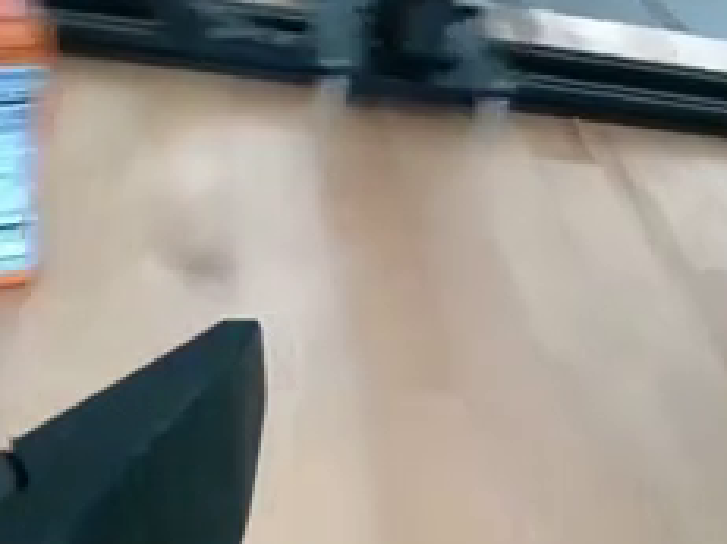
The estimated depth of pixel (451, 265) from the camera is 52.4 centimeters.
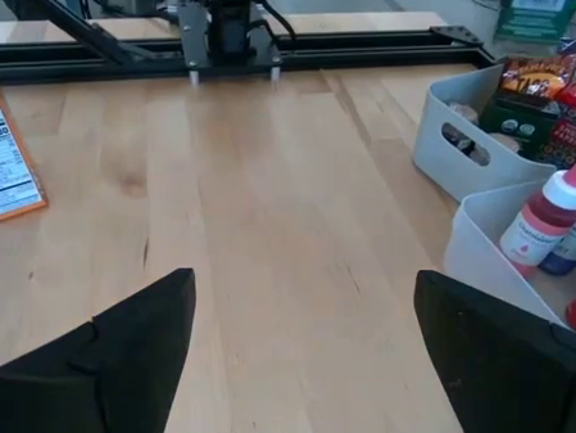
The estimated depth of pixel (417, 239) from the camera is 38.2 centimeters.
